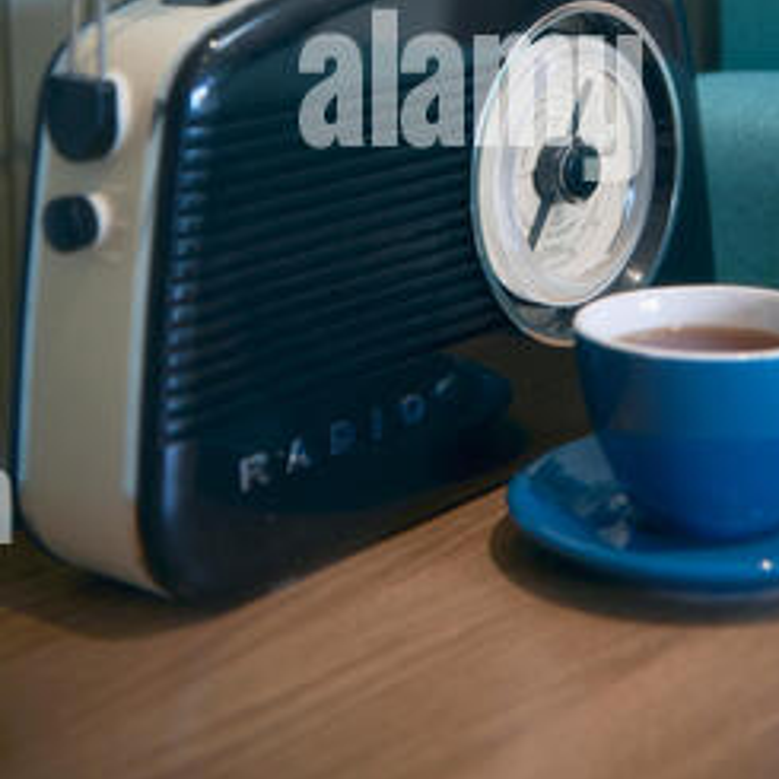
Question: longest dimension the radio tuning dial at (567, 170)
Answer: 13.1 cm

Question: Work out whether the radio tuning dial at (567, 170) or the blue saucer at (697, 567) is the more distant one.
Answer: the radio tuning dial

